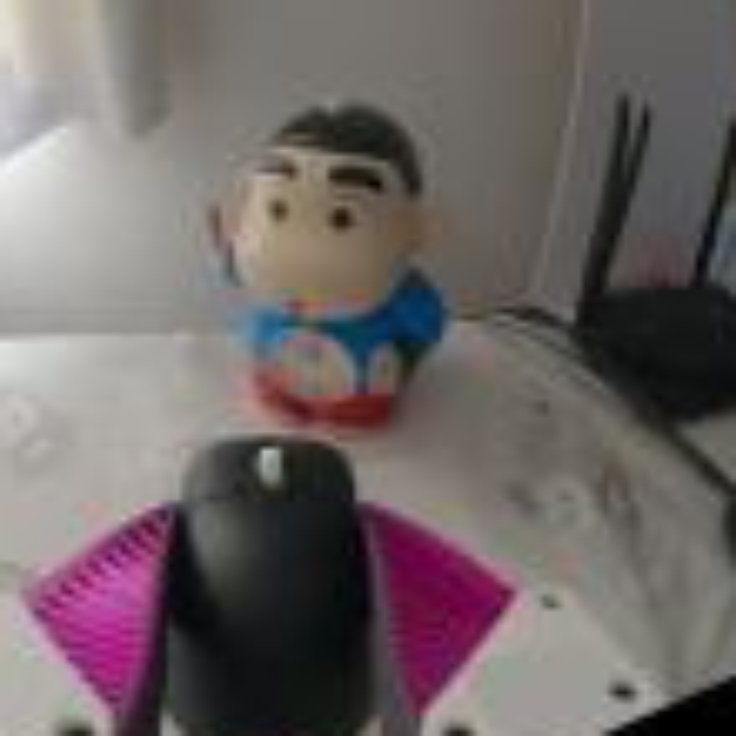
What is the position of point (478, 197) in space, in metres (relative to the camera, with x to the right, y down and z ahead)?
(0.143, -0.210, 0.708)

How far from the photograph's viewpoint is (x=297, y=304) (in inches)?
12.98

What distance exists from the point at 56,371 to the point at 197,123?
335mm

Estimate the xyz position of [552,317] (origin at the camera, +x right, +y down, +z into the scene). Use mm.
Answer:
(169, -41, 515)

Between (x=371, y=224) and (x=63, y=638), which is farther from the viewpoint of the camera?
(x=371, y=224)

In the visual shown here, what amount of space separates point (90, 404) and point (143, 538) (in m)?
0.343

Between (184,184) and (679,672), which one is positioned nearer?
(679,672)

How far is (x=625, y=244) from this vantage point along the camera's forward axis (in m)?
0.735

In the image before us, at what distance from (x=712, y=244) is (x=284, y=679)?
594 mm

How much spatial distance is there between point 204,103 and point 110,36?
16.6 centimetres

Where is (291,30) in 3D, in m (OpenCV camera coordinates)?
(-0.074, -0.359, 0.549)

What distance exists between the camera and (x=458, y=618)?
10.5 cm

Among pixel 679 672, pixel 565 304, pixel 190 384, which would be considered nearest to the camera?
pixel 679 672

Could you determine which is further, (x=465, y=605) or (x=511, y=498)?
(x=511, y=498)

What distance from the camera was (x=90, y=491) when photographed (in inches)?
14.59

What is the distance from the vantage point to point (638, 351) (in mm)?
473

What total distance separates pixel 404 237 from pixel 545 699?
0.285 m

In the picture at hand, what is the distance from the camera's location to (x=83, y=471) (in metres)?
0.382

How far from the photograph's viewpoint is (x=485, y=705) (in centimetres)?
7.9

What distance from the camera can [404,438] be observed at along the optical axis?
1.426 ft

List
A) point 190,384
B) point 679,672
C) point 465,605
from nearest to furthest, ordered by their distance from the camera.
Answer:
point 465,605
point 679,672
point 190,384

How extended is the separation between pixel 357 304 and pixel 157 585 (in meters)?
0.245

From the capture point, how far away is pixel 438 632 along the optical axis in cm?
10.1
